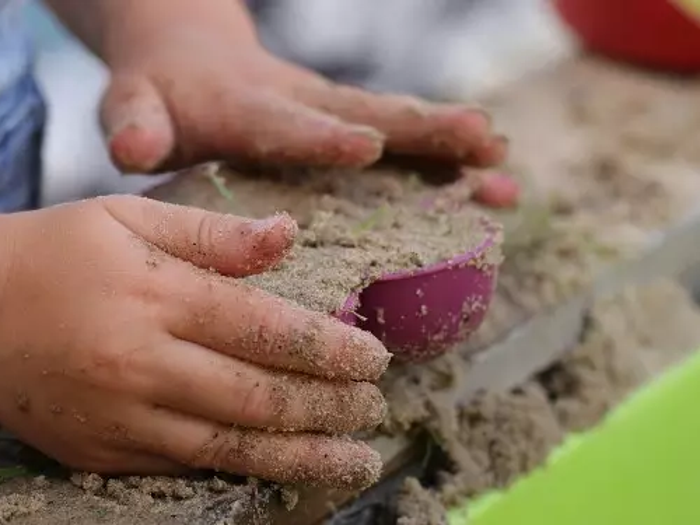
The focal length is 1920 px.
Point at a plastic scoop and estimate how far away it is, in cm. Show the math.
Pixel: (427, 303)
Opposite edges: (367, 331), (496, 269)
Size in pixels = sqrt((496 - 367)^2 + (331 - 269)^2) = 143 px
Physical size ≈ 3.7 cm
Depth = focal length * physical size / size in pixels = 1920 * 3.7 / 143 = 49.7 cm
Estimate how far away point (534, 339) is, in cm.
57.7
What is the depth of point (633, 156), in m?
0.697
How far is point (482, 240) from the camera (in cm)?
50.9
